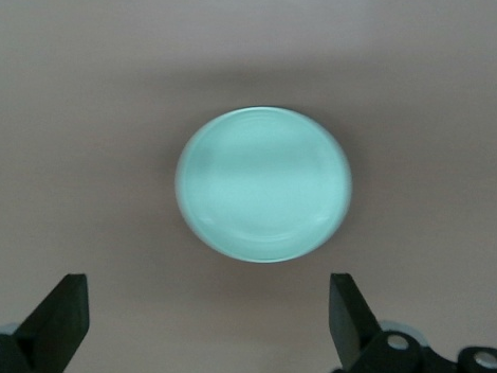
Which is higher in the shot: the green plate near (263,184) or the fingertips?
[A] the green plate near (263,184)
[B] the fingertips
[A] the green plate near (263,184)

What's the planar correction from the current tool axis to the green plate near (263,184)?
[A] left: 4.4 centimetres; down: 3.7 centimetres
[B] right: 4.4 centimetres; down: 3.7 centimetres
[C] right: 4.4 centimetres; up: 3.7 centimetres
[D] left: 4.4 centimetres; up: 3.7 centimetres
[B] right: 4.4 centimetres; down: 3.7 centimetres

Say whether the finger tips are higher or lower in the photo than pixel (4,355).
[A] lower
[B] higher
[B] higher

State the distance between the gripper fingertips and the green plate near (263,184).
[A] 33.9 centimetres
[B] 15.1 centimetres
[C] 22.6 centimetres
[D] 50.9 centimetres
[A] 33.9 centimetres

